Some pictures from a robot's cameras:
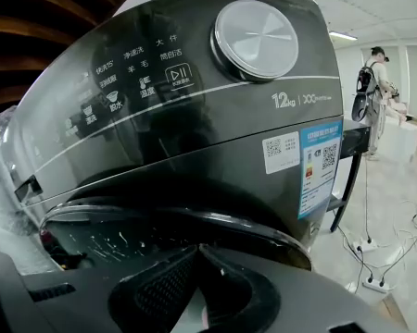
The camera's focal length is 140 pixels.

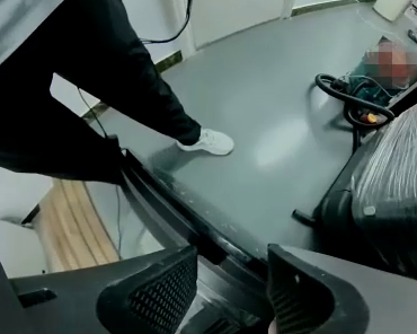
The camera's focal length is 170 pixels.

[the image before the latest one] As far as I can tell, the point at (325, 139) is 0.124 meters from the camera.
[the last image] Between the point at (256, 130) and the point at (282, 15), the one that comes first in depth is the point at (256, 130).
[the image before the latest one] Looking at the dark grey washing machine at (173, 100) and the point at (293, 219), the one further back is the point at (293, 219).
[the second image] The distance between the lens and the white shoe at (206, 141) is 0.792 meters.
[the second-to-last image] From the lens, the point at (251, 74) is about 0.084 meters away.
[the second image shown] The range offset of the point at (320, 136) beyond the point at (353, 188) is 0.300 meters.
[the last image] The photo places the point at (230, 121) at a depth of 0.914 meters.
